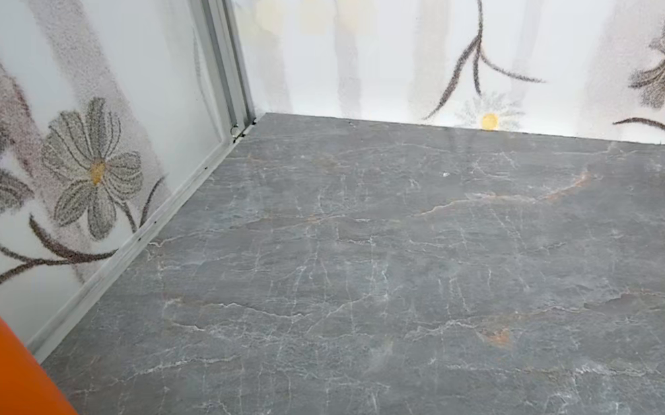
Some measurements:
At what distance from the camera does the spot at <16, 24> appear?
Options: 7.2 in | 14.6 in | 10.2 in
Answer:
14.6 in
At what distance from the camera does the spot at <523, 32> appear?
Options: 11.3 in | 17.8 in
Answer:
17.8 in
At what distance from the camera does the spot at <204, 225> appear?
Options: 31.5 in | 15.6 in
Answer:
15.6 in
